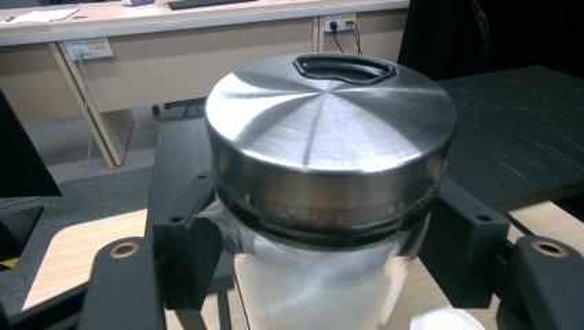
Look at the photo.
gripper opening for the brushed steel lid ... 2 inches
